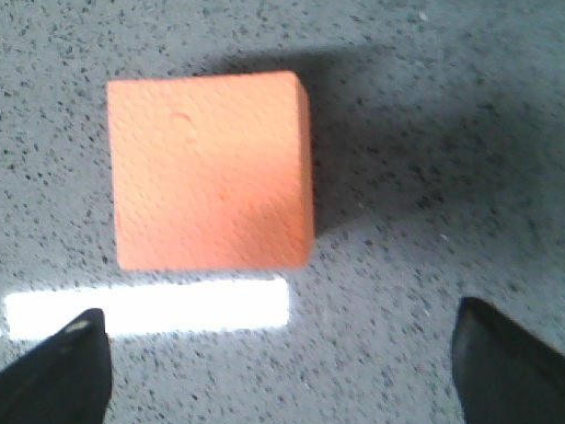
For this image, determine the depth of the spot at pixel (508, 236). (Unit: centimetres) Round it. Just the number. 22
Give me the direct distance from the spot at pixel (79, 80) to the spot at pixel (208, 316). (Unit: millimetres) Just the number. 116
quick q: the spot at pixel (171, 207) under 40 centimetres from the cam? yep
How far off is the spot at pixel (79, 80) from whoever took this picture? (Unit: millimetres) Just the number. 232
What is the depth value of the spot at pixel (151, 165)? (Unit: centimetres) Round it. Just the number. 17
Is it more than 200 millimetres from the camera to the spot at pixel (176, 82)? nope
